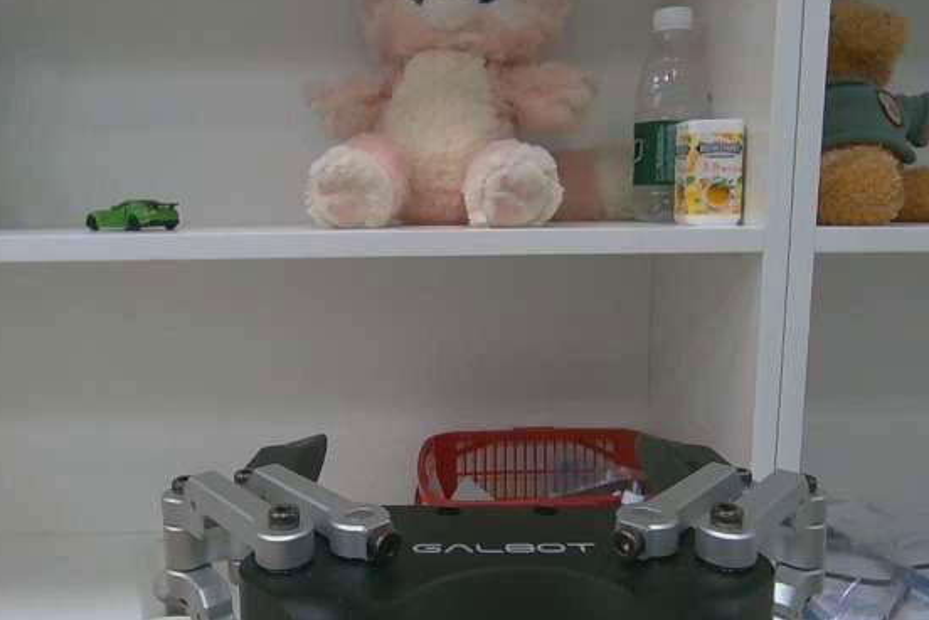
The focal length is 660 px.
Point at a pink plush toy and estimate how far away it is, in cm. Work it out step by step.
Location: (458, 17)
Opposite edges: (352, 77), (586, 77)
Span in pixels = 586 − 352 = 234 px
Real span ≈ 20.4 cm
Distance = focal length × real span / span in pixels = 660 × 20.4 / 234 = 57.5 cm
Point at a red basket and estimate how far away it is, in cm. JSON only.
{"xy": [525, 467], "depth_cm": 72.9}
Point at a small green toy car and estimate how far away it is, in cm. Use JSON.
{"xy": [137, 214], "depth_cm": 51.5}
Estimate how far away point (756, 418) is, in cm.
49.3
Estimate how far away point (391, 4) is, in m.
0.591
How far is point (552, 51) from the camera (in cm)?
67.7
